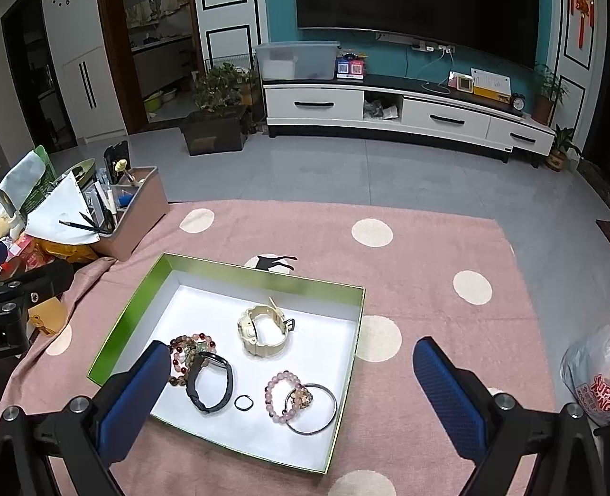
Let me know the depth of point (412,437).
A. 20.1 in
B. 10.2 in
B

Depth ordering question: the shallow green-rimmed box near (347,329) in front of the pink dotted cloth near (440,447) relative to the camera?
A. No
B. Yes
A

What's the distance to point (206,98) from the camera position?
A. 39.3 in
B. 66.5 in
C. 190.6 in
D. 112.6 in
B

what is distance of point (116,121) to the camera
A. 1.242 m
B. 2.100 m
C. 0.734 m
B

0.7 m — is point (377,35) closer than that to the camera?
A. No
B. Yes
A

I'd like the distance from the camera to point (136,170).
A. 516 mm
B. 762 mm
A

